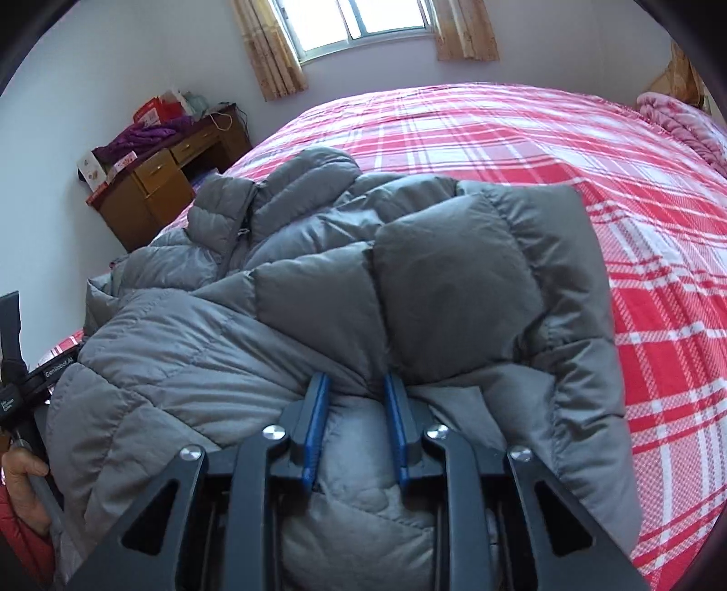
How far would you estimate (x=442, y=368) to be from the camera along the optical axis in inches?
3.94

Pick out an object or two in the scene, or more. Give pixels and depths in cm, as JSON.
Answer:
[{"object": "jacket", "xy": [363, 296], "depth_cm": 11.6}]

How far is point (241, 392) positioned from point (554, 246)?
0.468 ft

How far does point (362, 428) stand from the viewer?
0.303ft

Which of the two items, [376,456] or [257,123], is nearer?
[376,456]

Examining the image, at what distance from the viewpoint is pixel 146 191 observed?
1.01 metres

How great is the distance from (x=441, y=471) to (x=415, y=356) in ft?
0.16

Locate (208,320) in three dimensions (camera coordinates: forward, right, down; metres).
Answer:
(0.132, -0.078, 0.006)

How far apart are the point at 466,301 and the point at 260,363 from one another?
9.0 cm

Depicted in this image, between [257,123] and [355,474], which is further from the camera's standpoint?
[257,123]

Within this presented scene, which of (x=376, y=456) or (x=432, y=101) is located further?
(x=432, y=101)

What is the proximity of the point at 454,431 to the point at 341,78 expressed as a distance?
6.712 ft

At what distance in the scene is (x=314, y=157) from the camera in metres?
0.21

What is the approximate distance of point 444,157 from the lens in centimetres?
25.5

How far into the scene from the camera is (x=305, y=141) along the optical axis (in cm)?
45.5

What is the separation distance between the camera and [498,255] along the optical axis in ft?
0.32

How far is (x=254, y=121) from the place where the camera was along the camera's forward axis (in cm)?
167.3

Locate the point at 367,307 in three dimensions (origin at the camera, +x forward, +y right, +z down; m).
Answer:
(0.115, 0.005, -0.001)
